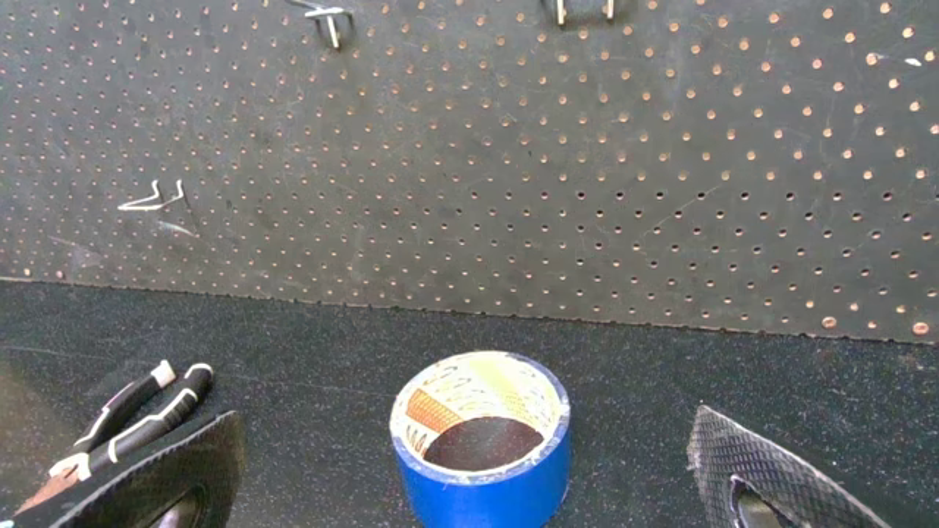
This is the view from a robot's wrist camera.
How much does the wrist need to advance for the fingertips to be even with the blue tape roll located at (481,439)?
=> 125 millimetres.
